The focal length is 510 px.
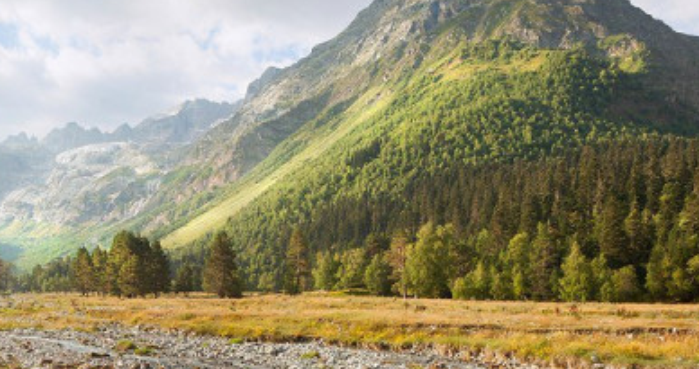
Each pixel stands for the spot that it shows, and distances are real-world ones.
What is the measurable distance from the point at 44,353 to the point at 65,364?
748 centimetres

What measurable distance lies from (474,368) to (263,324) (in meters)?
27.0

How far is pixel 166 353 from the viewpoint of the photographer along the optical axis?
39573mm

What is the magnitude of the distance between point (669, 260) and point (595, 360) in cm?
5501

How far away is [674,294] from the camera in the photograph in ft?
255

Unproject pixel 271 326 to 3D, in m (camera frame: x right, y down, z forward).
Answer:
(-8.47, 15.38, 53.88)

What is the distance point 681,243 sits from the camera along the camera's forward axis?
261 ft

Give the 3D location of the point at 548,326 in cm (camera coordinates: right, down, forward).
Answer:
(1769, 1282, 4562)

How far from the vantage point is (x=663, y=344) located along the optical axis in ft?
111

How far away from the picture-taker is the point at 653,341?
36681 mm

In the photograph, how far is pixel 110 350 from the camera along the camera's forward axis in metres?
40.4

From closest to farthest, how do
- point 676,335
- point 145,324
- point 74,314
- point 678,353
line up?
point 678,353 → point 676,335 → point 145,324 → point 74,314

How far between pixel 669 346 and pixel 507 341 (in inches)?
431

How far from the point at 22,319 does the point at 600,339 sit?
2774 inches

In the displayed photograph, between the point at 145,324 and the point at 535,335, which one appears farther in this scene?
the point at 145,324

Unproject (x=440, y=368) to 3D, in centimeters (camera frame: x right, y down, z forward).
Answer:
(609, 1247, 3404)

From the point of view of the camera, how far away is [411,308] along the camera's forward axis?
67808 mm

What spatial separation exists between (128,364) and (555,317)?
40.4 metres

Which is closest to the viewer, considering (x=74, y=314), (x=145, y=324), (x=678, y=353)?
(x=678, y=353)

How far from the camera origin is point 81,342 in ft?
148

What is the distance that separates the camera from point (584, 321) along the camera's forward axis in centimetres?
4820

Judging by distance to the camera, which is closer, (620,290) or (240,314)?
(240,314)

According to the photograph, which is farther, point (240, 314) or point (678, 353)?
point (240, 314)
